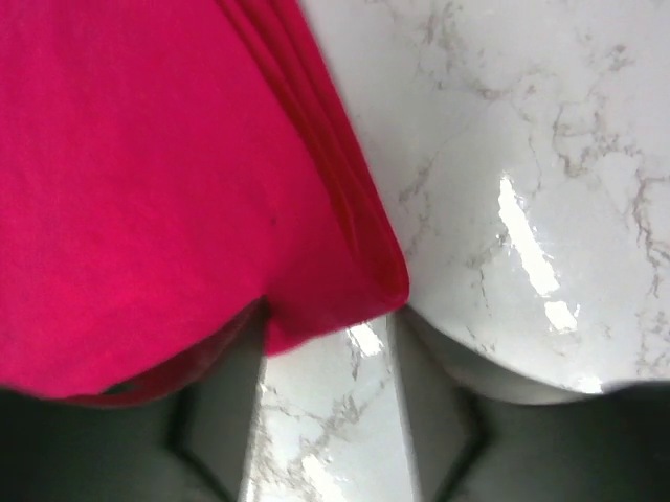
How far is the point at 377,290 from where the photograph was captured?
0.474 ft

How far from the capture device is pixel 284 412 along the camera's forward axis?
7.16 inches

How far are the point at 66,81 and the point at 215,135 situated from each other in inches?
2.34

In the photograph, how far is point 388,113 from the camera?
129 millimetres

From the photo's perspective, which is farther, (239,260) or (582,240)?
(239,260)

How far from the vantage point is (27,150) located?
0.160 metres

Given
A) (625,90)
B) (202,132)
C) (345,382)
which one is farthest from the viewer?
(345,382)

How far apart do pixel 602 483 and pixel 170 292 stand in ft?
0.511

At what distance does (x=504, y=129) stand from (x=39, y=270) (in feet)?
0.637

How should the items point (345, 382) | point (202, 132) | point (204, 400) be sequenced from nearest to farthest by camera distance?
point (204, 400)
point (202, 132)
point (345, 382)

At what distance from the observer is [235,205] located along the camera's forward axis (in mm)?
146

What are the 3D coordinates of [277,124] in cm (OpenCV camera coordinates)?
(-1.8, -4.1, 13.2)

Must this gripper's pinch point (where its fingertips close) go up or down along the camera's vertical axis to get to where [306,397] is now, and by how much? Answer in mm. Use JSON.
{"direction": "down", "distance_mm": 42}

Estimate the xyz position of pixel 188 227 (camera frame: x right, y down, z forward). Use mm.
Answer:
(-54, -9, 153)

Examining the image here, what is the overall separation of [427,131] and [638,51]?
0.191 feet

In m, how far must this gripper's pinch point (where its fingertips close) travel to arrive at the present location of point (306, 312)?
0.009

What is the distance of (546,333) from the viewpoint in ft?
0.466

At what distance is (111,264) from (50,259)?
3.1 centimetres

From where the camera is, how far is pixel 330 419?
0.581ft

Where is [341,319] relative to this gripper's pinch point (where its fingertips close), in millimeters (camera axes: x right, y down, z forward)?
(5, 4, 4)

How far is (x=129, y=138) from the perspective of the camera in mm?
147

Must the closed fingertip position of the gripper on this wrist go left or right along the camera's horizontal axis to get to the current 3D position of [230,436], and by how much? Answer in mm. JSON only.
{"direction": "left", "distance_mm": 22}

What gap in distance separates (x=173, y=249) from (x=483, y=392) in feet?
0.418

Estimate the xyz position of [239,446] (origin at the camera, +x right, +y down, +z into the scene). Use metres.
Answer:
(-0.023, 0.049, 0.102)

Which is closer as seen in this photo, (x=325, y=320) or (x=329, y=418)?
(x=325, y=320)

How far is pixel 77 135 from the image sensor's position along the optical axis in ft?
0.497
